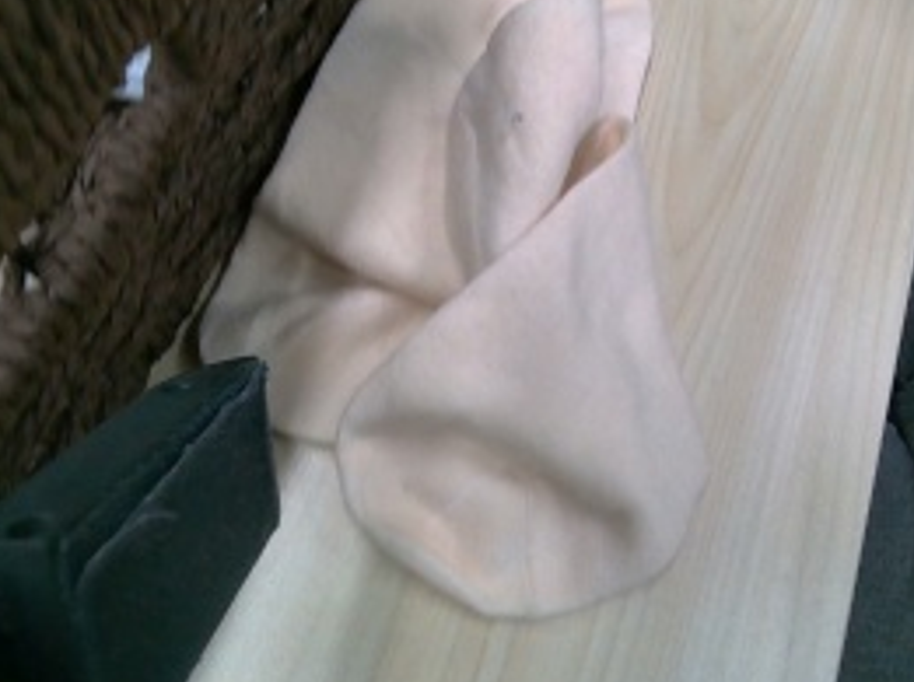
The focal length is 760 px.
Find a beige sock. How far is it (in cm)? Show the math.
Position in the image: (537, 459)
Endpoints: (214, 302), (648, 248)
Apparent size = sqrt((648 - 214)**2 + (302 - 248)**2) = 437 px
Physical size ~ 10.1 cm
Distance = focal length * physical size / apparent size = 760 * 10.1 / 437 = 17.6 cm
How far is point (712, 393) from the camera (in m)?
0.198
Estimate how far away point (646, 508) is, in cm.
16.7
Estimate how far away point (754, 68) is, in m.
0.232
